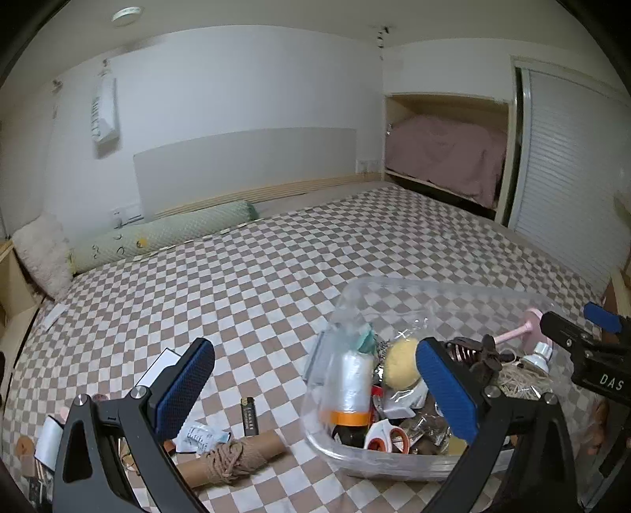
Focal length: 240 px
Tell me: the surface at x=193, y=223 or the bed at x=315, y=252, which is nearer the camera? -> The bed at x=315, y=252
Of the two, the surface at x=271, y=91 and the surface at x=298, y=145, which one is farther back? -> The surface at x=298, y=145
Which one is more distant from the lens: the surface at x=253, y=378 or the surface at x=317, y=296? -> The surface at x=317, y=296
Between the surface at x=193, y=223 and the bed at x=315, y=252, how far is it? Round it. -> About 54 centimetres
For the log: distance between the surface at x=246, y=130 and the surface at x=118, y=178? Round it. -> About 63 centimetres
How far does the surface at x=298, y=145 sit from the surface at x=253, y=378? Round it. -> About 109 centimetres
